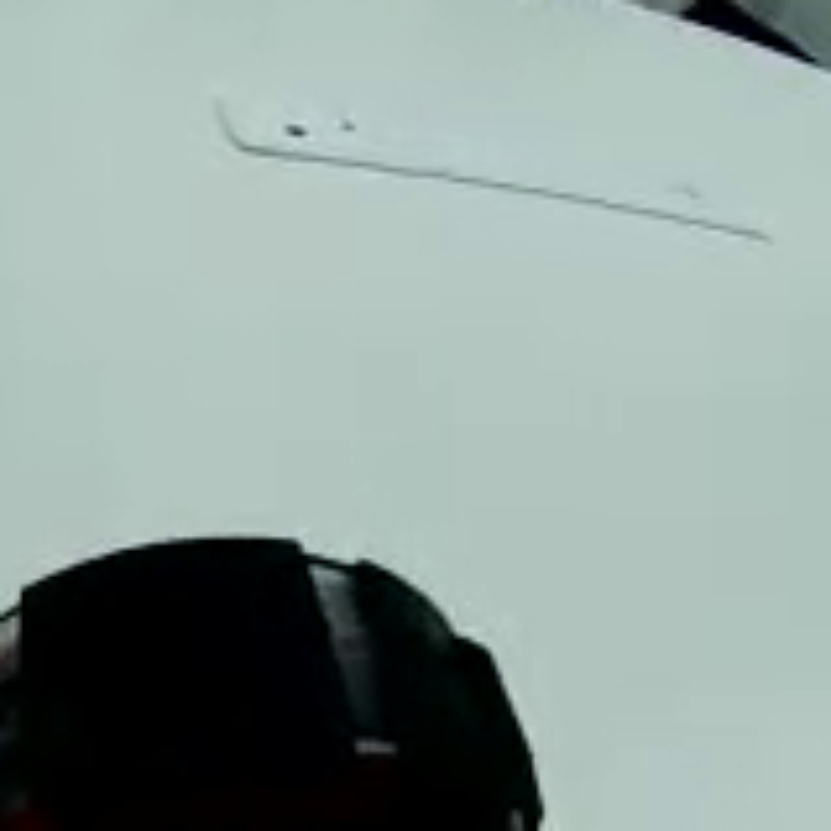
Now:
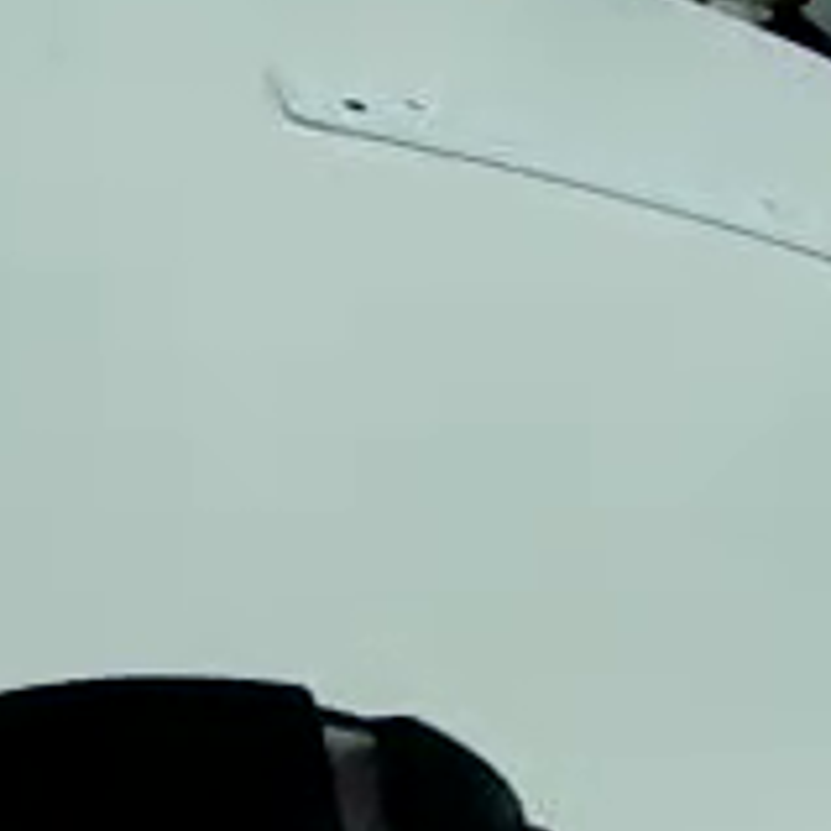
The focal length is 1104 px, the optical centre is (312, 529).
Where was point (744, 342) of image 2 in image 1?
[657, 310]
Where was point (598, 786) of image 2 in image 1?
[534, 676]
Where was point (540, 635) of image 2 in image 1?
[478, 560]
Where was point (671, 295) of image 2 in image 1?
[588, 274]
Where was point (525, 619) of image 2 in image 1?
[464, 549]
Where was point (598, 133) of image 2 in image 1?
[518, 133]
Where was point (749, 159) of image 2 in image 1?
[664, 144]
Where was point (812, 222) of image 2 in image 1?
[725, 197]
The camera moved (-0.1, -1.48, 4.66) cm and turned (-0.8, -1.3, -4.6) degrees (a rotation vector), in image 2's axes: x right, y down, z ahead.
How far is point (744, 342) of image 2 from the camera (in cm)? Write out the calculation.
Match in image 1: (657, 310)
Lens distortion: too large to triangulate
Depth ~ 38.0 cm
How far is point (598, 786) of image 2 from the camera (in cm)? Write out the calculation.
Match in image 1: (534, 676)
Lens distortion: too large to triangulate
Depth ~ 20.5 cm
